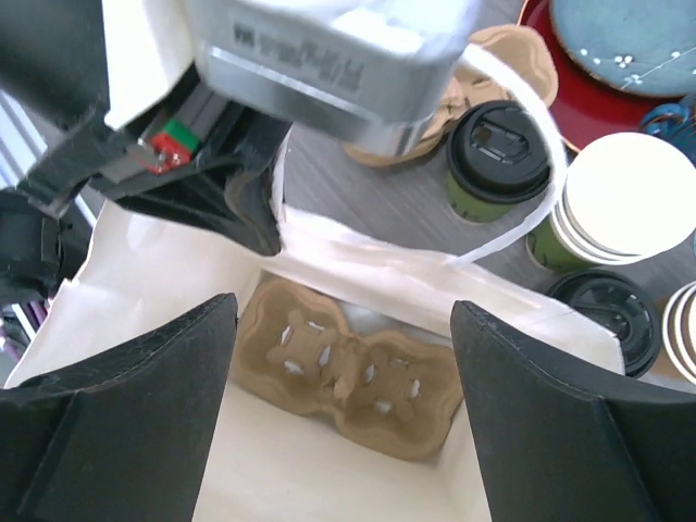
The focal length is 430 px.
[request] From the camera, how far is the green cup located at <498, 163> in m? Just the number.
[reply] 0.330
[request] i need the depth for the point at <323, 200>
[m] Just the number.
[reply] 0.460
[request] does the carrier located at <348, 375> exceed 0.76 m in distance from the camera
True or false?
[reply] false
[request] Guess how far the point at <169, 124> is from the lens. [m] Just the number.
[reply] 0.089
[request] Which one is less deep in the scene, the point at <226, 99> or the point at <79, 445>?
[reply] point at <79, 445>
